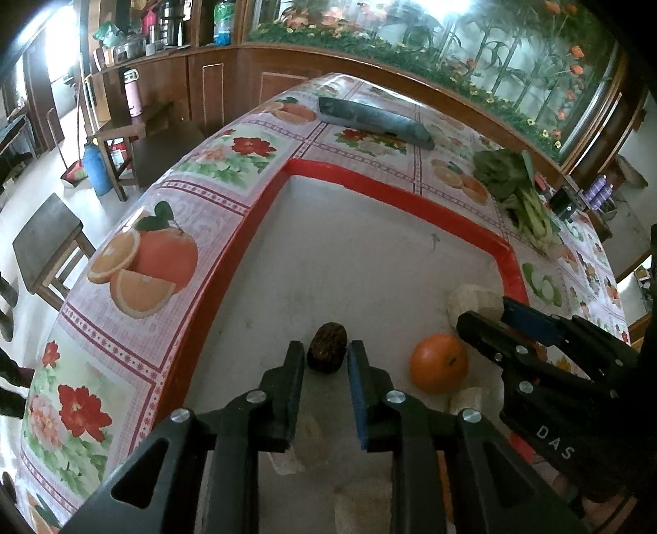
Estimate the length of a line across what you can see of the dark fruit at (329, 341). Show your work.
Real span ~ 2.6 cm
Opposite edges: (320, 372), (336, 323)
Apparent span = sqrt((336 - 320)**2 + (372 - 323)**2) = 52 px
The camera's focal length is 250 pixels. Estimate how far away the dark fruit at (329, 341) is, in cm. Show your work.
Depth = focal length * real span / apparent span = 250 * 2.6 / 52 = 12.5 cm
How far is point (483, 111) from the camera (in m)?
0.78
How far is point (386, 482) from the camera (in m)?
0.10
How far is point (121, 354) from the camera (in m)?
0.10
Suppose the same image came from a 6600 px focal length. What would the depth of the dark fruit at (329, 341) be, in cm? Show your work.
Depth = focal length * real span / apparent span = 6600 * 2.6 / 52 = 330.0 cm
